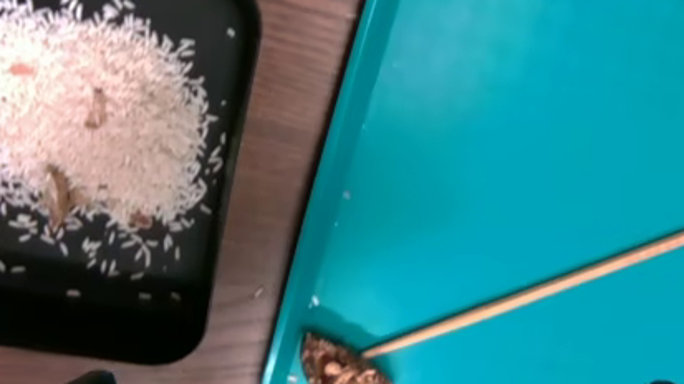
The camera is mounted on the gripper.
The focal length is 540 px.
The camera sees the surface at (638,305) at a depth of 31.7 cm.
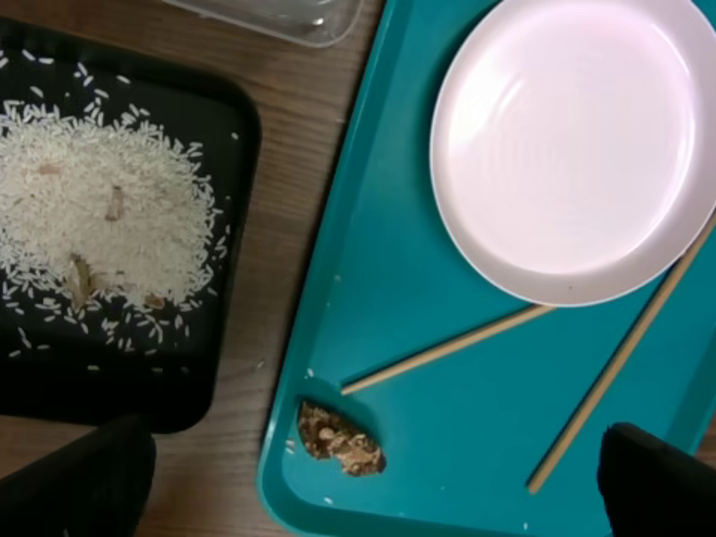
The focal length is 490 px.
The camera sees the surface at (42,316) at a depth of 27.5 cm.
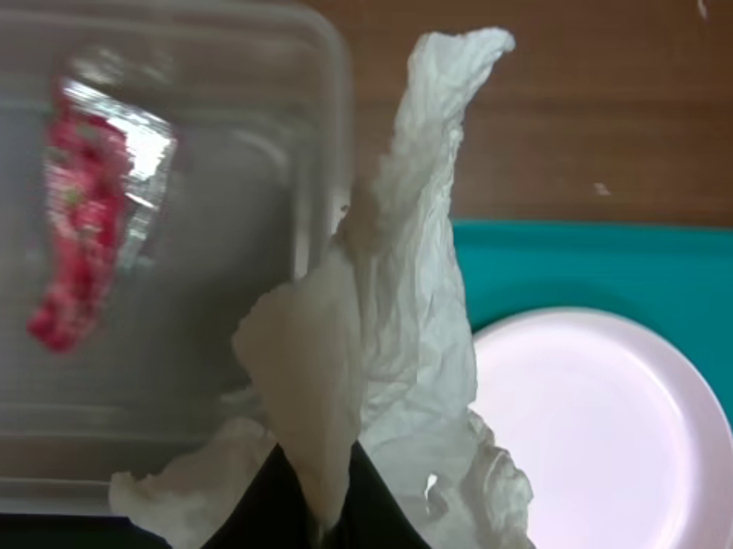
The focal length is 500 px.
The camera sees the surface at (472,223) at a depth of 27.7 cm.
